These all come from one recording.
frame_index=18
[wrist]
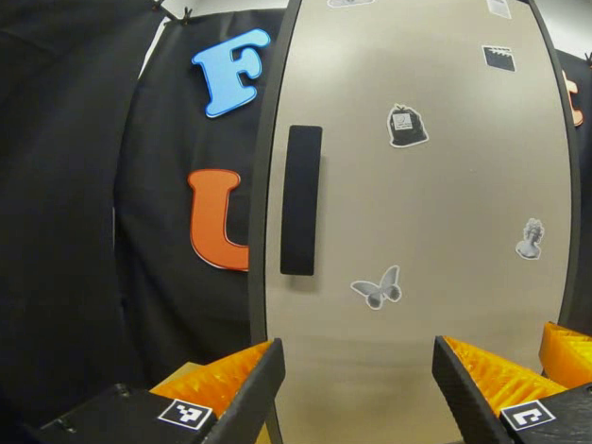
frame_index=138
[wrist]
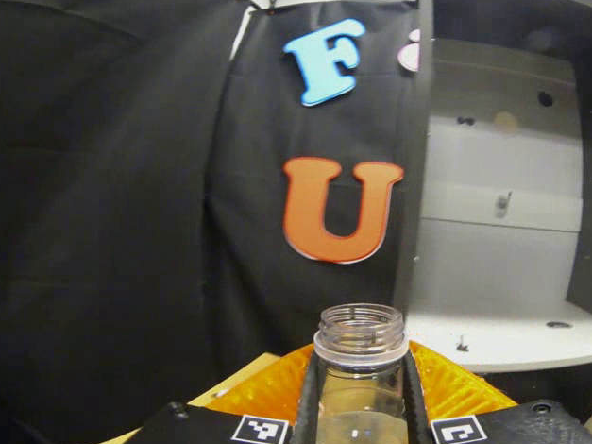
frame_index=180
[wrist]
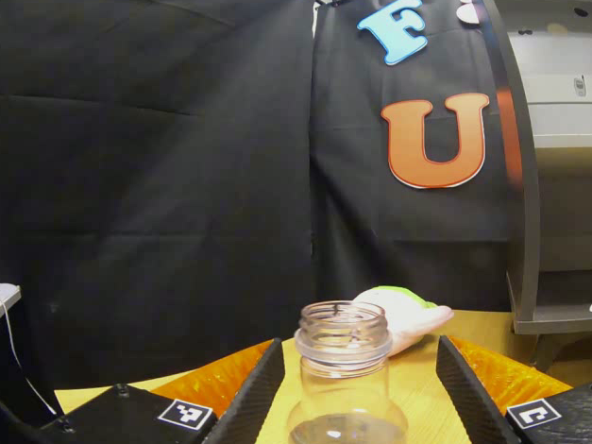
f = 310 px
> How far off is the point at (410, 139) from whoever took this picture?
70.8 cm
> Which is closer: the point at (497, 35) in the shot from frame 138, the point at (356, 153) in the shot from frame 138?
The point at (497, 35) in the shot from frame 138
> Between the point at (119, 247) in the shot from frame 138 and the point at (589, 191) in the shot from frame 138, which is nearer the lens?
The point at (589, 191) in the shot from frame 138
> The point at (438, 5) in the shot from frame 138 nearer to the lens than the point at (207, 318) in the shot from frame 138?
Yes
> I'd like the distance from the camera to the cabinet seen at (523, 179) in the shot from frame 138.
40.2 cm
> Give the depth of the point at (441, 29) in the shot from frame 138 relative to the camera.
40.4 cm
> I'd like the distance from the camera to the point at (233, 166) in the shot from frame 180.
77.4 cm
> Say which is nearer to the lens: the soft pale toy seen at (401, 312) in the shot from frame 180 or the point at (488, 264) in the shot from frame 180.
The soft pale toy seen at (401, 312) in the shot from frame 180
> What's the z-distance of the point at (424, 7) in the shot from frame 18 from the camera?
26.5 cm
